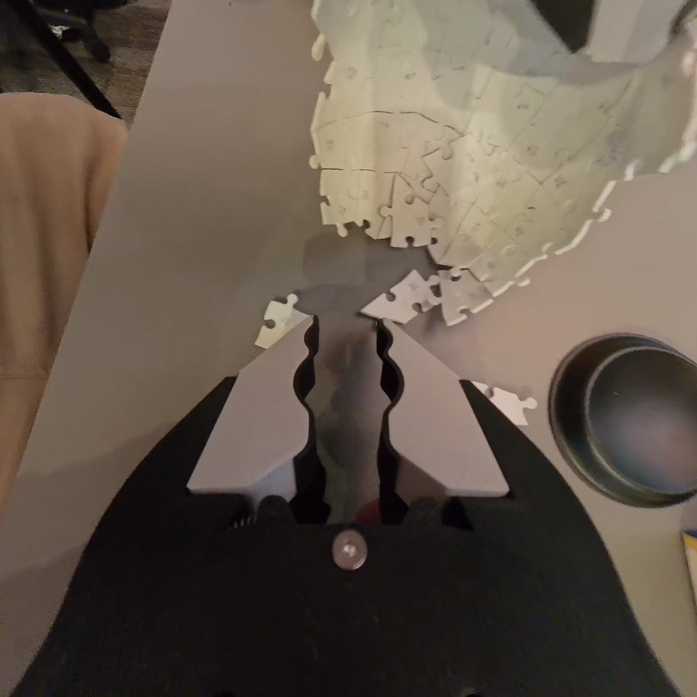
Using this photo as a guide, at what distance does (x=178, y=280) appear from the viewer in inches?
6.75

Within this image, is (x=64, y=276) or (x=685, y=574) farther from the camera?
(x=64, y=276)

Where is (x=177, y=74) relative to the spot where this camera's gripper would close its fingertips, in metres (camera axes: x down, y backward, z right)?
(-0.168, -0.043, -0.115)

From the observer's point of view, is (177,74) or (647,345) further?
(177,74)

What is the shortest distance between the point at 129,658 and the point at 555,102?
0.216m

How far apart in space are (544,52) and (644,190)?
12.1 centimetres

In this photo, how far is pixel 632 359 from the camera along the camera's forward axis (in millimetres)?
152

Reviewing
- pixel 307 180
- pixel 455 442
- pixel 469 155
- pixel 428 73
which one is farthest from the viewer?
pixel 307 180

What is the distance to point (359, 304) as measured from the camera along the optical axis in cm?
17.0

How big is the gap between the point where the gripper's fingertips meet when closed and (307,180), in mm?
99

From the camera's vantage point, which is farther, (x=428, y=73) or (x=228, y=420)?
(x=428, y=73)

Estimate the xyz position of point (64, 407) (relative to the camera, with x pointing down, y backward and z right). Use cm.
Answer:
(3.2, -15.8, -15.4)

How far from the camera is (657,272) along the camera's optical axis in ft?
0.568

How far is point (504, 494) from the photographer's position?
62mm

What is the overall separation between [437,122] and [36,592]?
1.028 feet

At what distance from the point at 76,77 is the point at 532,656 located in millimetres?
834

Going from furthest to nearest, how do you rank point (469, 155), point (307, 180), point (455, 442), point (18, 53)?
point (18, 53), point (307, 180), point (469, 155), point (455, 442)

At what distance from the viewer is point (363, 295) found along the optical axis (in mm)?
171

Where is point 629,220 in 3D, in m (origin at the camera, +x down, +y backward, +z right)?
(-0.078, -0.179, 0.172)

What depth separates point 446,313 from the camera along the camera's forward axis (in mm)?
162

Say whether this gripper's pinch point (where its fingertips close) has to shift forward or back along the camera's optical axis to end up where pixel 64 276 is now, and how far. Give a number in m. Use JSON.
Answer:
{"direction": "forward", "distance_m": 0.032}

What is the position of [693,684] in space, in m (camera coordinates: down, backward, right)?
(0.158, -0.138, 0.163)

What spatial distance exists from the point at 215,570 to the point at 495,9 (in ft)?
0.676

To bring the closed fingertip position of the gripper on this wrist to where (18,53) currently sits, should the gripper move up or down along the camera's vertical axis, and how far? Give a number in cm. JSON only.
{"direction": "up", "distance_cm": 101.2}

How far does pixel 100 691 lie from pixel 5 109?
0.331 m

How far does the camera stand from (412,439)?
0.242 ft

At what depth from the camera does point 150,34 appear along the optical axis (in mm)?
1051
